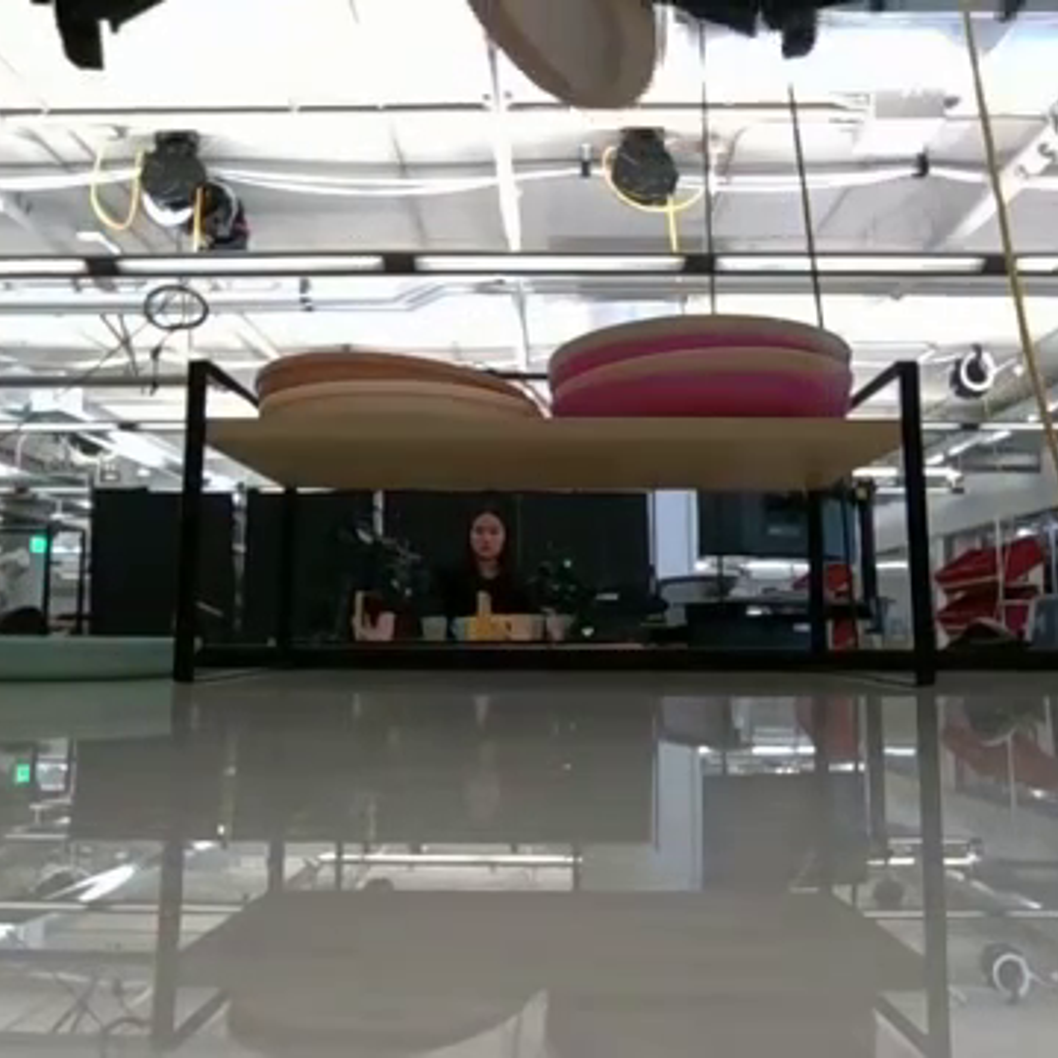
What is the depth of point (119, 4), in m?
0.506
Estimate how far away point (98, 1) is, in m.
0.512
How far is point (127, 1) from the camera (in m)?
0.507
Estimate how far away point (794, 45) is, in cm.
59.1
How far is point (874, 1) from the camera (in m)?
0.530
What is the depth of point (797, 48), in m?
0.595
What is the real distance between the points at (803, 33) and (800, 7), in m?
0.046
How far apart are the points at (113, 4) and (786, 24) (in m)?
0.400
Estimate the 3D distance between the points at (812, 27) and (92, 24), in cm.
42.7
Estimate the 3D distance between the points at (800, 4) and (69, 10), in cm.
40.4
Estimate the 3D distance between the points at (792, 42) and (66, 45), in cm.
42.3
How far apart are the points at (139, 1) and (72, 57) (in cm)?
6.6
